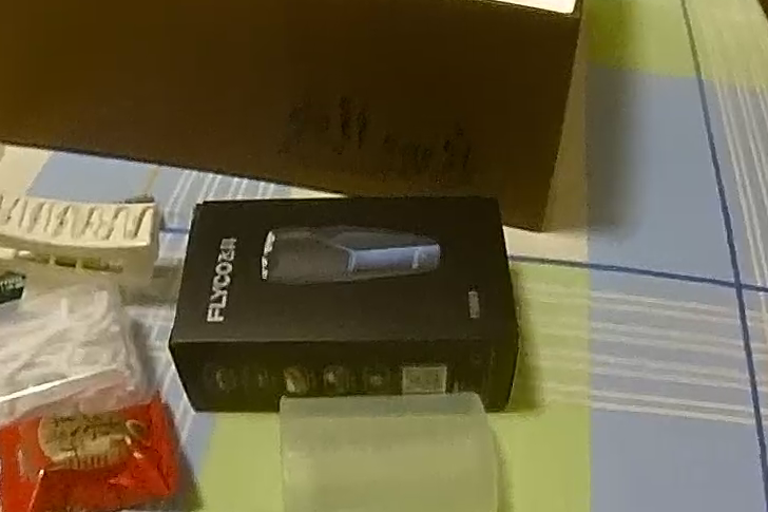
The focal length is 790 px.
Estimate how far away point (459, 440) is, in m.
0.273
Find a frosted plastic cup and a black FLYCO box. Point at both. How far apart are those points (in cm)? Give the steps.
Frosted plastic cup: pixel (370, 471), depth ≈ 26.8 cm
Black FLYCO box: pixel (300, 295), depth ≈ 29.1 cm
Offset across the image ≈ 6.6 cm
Depth offset = 29.1 - 26.8 = 2.3 cm
Total distance = √(offset across the image² + depth offset²) = √(6.6² + 2.3²) = 7.0 cm
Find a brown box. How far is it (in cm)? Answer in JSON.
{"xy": [311, 4], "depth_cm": 29.9}
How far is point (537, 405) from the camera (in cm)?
30.5
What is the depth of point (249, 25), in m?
0.316
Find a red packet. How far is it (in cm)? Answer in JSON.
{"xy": [107, 461], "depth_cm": 27.6}
